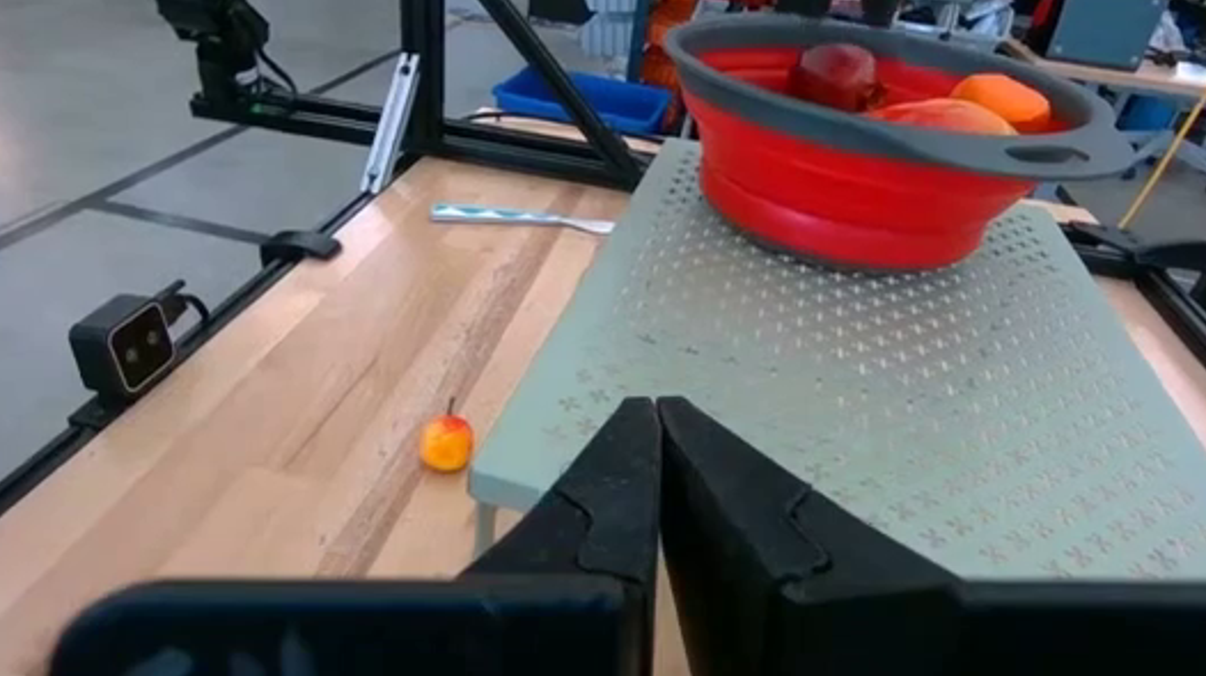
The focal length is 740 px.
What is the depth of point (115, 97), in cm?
322.7
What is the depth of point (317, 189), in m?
2.656
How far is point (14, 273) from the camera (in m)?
2.023
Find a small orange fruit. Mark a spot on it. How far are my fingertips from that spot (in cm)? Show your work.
Where the fingertips would meet: at (650, 426), depth ~ 10.9 cm
Small orange fruit: at (991, 88), depth ~ 33.4 cm
Forward = object depth - fingertip depth = 33.4 - 10.9 = 22.5 cm
Right of the fingertips ~ 17.8 cm
Down from the fingertips ~ -11.5 cm
Total distance = sqrt(forward**2 + right**2 + down**2) = sqrt(22.5**2 + 17.8**2 + (-11.5)**2) = 30.9 cm
